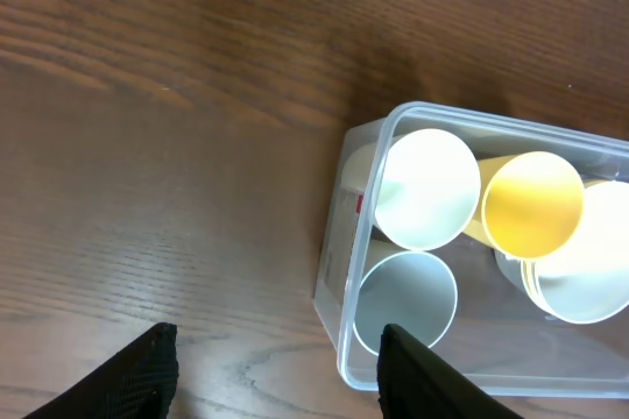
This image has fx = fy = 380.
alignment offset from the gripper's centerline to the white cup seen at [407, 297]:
105 millimetres to the right and 118 millimetres down
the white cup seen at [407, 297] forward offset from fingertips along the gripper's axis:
164 millimetres
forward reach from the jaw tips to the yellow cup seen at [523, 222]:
177 millimetres
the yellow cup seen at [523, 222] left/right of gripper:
right
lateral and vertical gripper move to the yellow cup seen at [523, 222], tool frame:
187 millimetres to the right and 59 millimetres down
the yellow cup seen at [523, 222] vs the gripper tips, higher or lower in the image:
higher
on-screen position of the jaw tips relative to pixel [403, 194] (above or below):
below
